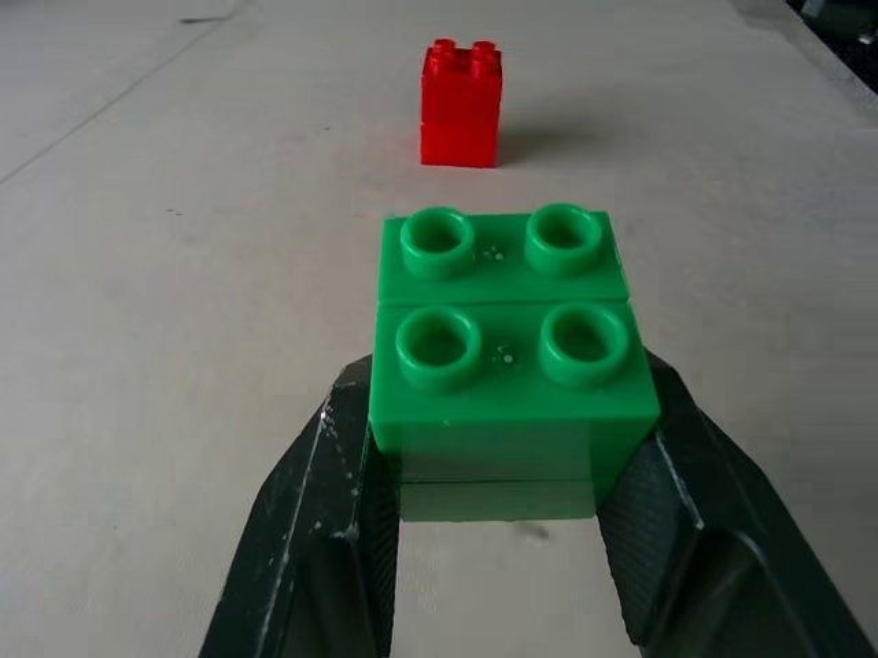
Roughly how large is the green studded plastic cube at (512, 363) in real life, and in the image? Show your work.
Physical size ≈ 3.8 cm
Edges: (511, 216), (514, 482)
Apparent size = √((514 - 511)² + (482 - 216)²) = 266 px
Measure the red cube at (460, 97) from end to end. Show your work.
Physical size ≈ 4.4 cm
Edges: (456, 164), (463, 49)
Apparent size = √((463 - 456)² + (164 - 49)²) = 115 px
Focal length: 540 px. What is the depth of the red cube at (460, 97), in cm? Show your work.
Depth = focal length × physical size / apparent size = 540 × 4.4 / 115 = 20.7 cm
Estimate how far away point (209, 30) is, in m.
0.350
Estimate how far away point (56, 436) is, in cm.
14.1
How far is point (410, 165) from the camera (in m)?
0.228
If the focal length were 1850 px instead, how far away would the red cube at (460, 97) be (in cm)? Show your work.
Depth = focal length × physical size / apparent size = 1850 × 4.4 / 115 = 70.8 cm
